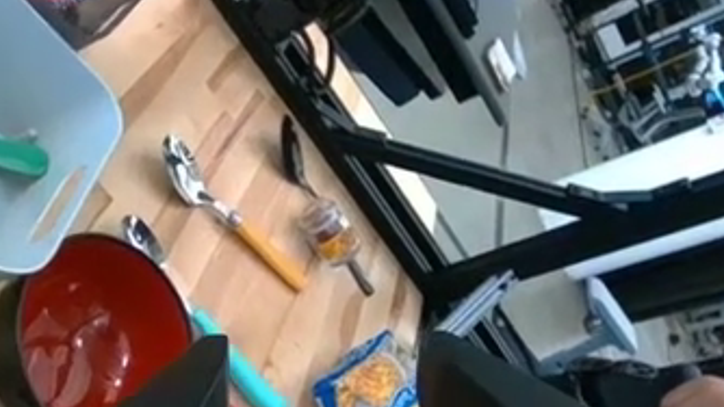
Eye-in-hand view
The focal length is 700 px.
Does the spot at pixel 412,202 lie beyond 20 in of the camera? Yep.
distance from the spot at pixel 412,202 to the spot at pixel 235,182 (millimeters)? 326 mm.
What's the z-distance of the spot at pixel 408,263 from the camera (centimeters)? 81.5 cm.
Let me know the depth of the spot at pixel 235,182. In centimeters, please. 59.0 cm.
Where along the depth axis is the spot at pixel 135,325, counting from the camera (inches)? 14.9 in.
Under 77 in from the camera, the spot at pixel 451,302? Yep.
